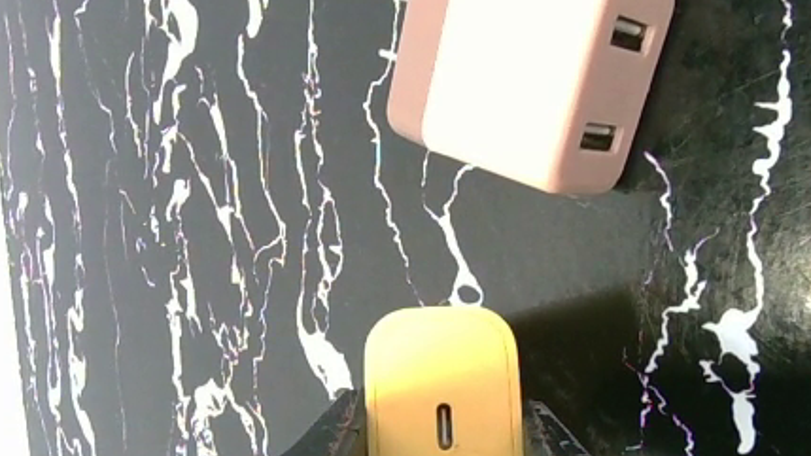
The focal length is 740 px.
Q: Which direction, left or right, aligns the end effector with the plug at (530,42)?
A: right
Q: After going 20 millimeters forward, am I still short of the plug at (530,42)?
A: yes
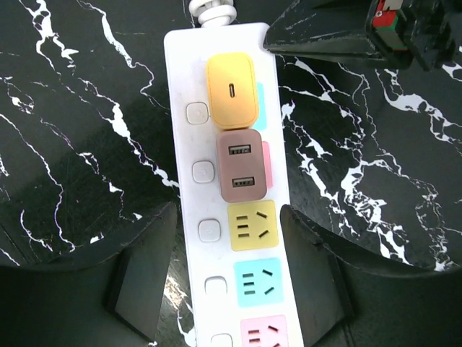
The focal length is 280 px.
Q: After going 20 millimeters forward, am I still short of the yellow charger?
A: yes
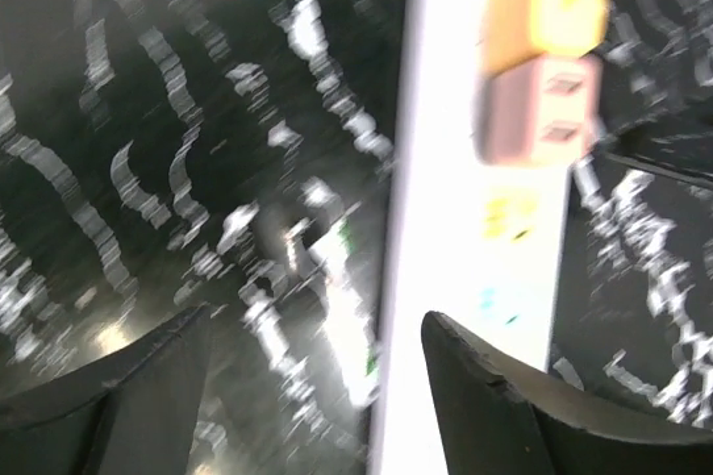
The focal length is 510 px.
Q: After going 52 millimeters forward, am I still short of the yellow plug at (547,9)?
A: yes
